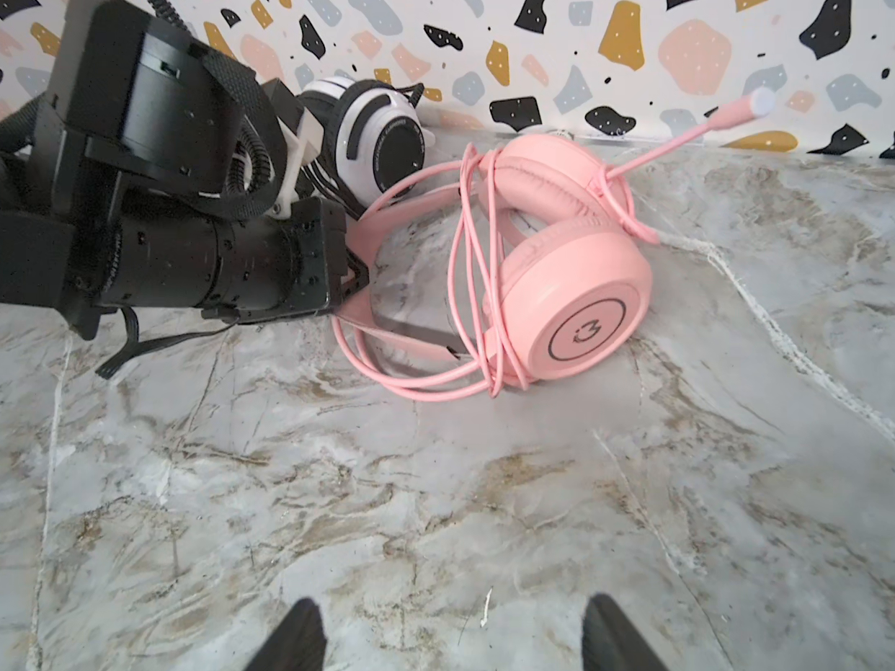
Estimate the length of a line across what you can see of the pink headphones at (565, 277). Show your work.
True size ≈ 16.0 cm
Opposite edges: (537, 134), (584, 371)
Apparent size = √((584 − 537)² + (371 − 134)²) = 242 px
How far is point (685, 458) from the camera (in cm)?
28.9
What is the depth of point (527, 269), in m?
0.273
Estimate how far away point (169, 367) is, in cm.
42.1
